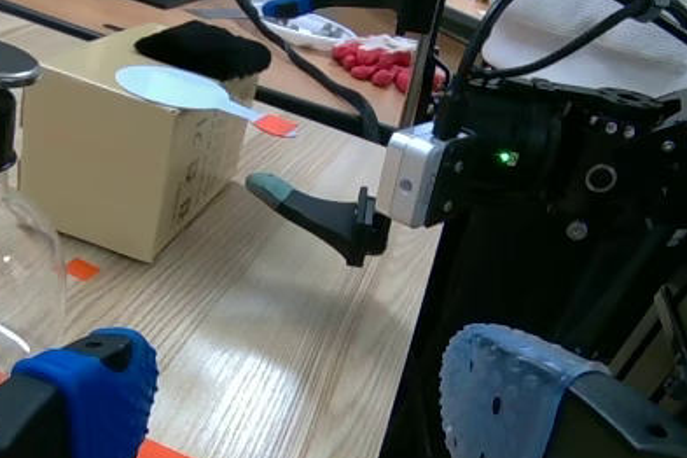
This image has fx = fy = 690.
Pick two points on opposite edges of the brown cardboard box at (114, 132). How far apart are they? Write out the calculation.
True size ≈ 14.3 cm
Endpoints: (47, 62), (195, 216)
Size in pixels = √((195 − 47)² + (216 − 62)²) = 214 px
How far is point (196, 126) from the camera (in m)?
0.427
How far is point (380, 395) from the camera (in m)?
0.397
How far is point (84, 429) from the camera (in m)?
0.108
